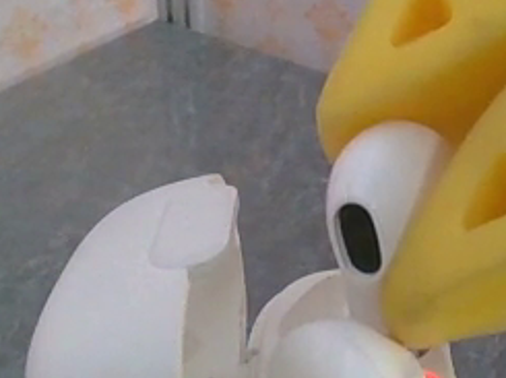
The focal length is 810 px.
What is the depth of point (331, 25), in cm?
87.5
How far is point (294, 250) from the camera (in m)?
0.599
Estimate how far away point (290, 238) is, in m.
0.613
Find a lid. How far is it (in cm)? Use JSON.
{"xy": [135, 356], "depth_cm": 5.9}
